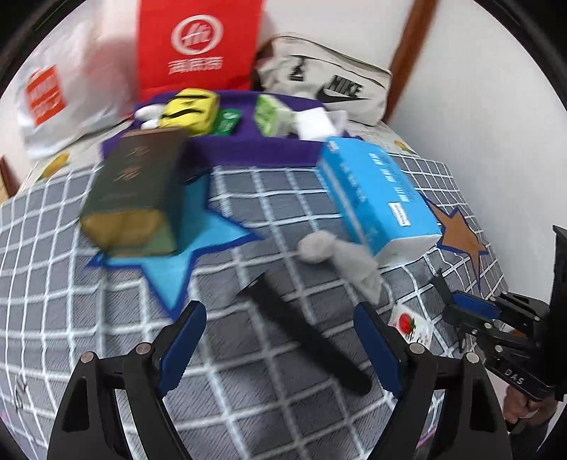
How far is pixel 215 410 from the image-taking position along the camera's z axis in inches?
4.47

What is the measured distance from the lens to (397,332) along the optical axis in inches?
3.18

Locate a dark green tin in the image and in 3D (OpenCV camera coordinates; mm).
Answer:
(138, 198), at (-97, -33, 125)

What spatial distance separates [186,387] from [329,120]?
13.54 inches

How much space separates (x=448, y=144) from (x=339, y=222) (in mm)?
560

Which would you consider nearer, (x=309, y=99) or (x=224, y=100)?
(x=224, y=100)

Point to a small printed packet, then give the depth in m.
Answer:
(411, 322), 0.177 m

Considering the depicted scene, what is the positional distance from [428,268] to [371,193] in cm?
12.6

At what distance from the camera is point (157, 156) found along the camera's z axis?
5.94 inches

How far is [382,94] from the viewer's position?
410 mm

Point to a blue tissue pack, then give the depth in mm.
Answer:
(376, 198), 183 mm

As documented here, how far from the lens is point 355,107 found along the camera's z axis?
1.338 ft

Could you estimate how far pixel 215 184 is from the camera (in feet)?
0.737

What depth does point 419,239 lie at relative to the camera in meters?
0.173

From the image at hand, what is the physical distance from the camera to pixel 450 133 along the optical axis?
0.430 meters

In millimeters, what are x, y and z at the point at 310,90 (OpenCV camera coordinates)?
(64, -322, 364)

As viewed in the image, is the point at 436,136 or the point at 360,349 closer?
the point at 360,349

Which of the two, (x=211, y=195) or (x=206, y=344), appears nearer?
(x=206, y=344)

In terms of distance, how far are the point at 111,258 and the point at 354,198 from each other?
0.242m

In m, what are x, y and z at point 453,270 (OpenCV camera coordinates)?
(0.224, 0.031, 0.215)

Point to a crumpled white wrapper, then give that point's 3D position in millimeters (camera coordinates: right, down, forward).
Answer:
(337, 255), at (51, 8, 188)
